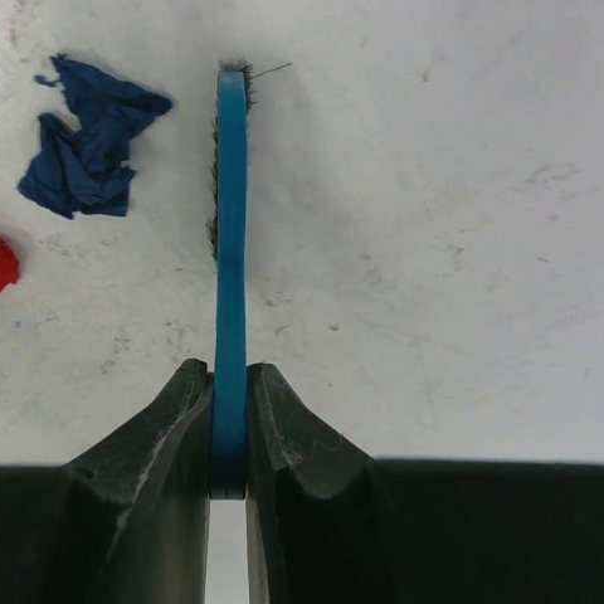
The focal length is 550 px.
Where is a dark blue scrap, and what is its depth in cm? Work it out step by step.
Pixel: (77, 176)
Edges: (54, 210), (110, 76)
Size in pixels = √((110 − 54)² + (210 − 76)²) = 145 px
Physical size ≈ 5.6 cm
Distance = focal length × physical size ÷ size in pixels = 550 × 5.6 ÷ 145 = 21.2 cm
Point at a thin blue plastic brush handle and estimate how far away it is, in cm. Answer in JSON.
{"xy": [229, 364], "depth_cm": 12.3}
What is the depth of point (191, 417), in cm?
9.7
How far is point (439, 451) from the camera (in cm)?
37.5
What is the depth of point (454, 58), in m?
0.218
